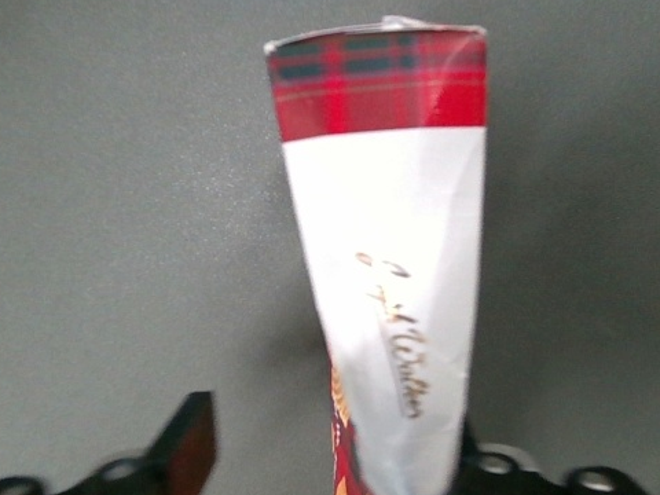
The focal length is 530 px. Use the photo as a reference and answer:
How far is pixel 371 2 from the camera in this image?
0.190m

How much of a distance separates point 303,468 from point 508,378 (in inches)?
3.68

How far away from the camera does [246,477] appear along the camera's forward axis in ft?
0.757

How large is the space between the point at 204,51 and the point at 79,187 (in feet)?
0.239

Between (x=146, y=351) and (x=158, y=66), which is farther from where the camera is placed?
(x=146, y=351)

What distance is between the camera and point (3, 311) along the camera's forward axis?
0.742ft

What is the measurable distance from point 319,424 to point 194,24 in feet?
0.540

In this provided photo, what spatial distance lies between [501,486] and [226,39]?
0.172 metres

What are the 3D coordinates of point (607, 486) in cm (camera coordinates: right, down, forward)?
(5.2, 4.5, 9.8)

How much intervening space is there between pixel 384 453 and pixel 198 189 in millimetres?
134

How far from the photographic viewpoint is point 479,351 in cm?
21.1

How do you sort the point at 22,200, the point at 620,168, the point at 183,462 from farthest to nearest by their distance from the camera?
the point at 22,200
the point at 620,168
the point at 183,462

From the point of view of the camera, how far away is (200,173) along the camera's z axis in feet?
0.682

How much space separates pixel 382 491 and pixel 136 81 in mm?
169

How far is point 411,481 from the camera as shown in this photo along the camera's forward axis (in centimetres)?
10.7

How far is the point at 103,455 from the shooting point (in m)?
0.234

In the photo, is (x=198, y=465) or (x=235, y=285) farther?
(x=235, y=285)

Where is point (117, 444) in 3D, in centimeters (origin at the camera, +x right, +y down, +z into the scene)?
(-9.0, 8.4, 23.3)

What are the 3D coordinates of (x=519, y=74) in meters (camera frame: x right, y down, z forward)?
(0.069, -0.063, 0.190)

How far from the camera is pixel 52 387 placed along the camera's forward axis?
231 mm

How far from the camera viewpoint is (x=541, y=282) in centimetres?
20.4

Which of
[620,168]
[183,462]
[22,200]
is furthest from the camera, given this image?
[22,200]
